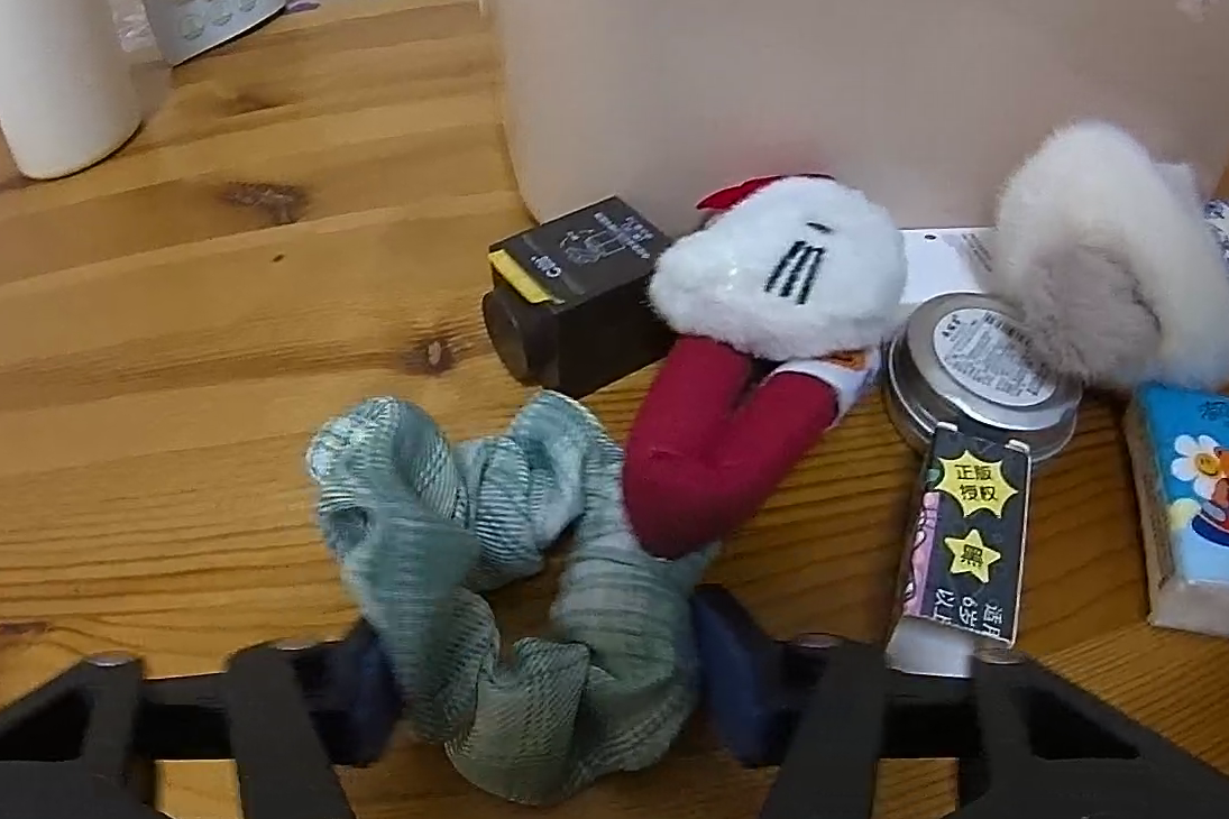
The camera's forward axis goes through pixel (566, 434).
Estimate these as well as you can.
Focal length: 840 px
Question: position of the red-and-white plush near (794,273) wrt camera, x forward, y left, z up, units m?
Answer: 0.164, -0.048, 0.026

